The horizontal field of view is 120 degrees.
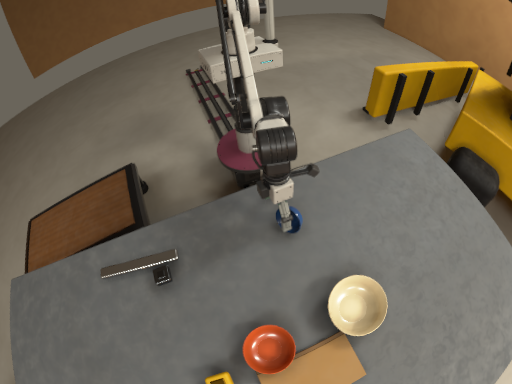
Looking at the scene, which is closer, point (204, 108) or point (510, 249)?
point (510, 249)

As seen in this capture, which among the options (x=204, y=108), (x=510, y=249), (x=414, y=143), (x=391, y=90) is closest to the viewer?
(x=510, y=249)

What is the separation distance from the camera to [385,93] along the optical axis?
1.926m

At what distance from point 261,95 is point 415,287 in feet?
8.134

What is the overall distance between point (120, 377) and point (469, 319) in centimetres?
94.6

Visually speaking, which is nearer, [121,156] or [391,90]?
[391,90]

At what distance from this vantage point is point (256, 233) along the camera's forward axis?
0.659m

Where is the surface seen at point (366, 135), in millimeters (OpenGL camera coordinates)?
(1035, 529, -2081)

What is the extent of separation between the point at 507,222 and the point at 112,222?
3.215 meters

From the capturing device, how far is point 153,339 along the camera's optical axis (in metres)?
0.493

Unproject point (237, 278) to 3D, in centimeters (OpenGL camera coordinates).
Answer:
(-4.6, -21.7, -58.5)

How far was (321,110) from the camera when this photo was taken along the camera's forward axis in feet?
7.682

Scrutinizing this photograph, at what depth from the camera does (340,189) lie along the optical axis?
2.379 ft

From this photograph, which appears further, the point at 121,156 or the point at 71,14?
the point at 71,14

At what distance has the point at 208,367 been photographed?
45.2cm

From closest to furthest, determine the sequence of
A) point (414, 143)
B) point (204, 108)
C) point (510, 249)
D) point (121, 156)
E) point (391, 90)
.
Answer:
point (510, 249), point (414, 143), point (391, 90), point (121, 156), point (204, 108)

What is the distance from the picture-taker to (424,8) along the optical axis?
3200mm

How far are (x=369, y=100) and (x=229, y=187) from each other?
1.585 metres

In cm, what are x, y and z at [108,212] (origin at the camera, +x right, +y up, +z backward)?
(-97.0, -13.5, -139.8)

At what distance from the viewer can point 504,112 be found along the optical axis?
1.222 metres

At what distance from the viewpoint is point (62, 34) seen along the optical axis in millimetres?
5144

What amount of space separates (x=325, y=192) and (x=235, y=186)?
116.2 centimetres

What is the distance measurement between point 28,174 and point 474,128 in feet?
15.301
